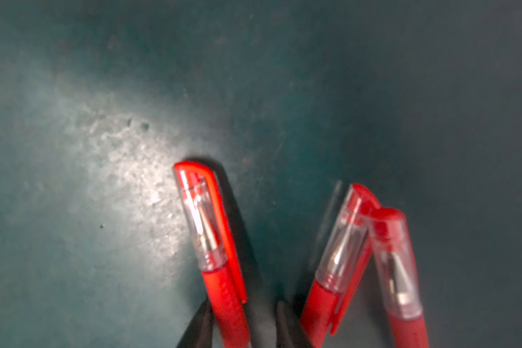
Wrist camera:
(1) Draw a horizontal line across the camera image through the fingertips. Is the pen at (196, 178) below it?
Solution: no
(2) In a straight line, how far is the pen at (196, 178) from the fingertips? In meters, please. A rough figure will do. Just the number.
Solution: 0.06
